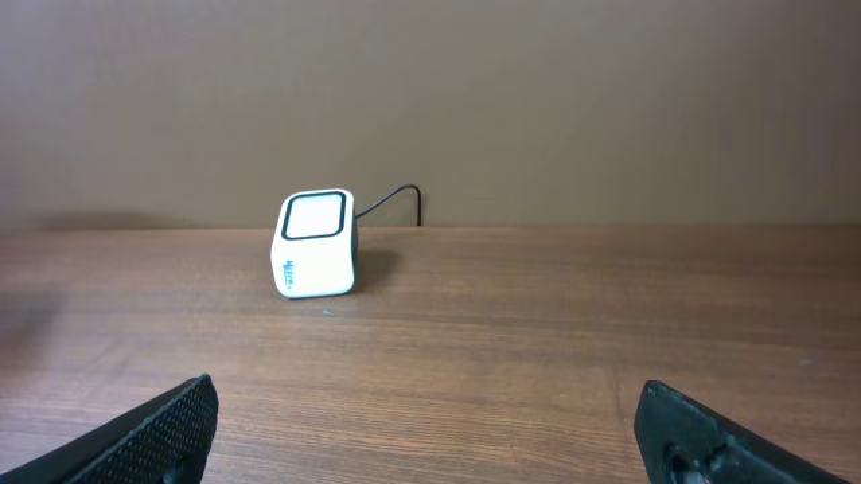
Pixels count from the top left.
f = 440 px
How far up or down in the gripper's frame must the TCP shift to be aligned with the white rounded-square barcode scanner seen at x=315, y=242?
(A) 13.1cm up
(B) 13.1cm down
B
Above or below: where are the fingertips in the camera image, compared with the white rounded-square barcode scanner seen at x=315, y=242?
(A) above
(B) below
B
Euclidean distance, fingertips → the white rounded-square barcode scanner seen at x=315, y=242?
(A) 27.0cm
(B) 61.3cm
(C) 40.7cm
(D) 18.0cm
C
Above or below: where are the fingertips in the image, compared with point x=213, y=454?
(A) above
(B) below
A
